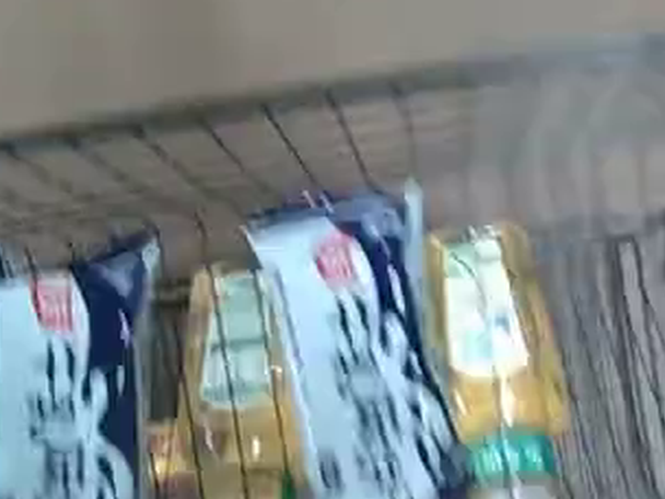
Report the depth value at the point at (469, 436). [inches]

Somewhere near 13.6 in.

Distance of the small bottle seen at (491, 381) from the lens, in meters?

About 0.352 m from the camera.

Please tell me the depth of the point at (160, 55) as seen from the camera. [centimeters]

Roughly 63.0 cm from the viewpoint.

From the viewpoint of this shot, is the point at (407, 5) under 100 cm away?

yes

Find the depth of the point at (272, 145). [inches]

24.0 in or so.

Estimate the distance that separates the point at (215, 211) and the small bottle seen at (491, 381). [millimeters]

Around 308 mm, point to point.

